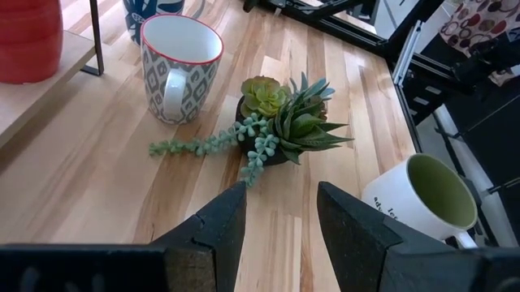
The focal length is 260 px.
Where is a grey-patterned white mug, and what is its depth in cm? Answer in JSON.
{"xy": [181, 44], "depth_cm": 30.8}
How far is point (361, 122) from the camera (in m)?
0.48
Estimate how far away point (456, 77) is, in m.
0.72
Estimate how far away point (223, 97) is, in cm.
39.2
